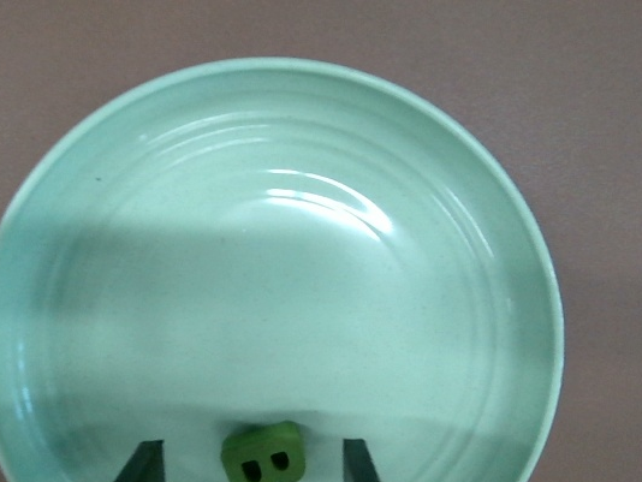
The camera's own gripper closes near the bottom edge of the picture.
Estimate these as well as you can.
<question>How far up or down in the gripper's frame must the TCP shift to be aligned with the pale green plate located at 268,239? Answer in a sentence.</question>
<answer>The TCP, moving up or down in gripper coordinates to center on the pale green plate located at 268,239, needs to go 7.7cm up.</answer>
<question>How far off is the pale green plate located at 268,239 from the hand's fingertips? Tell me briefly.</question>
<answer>About 7.8cm from the pale green plate located at 268,239.</answer>
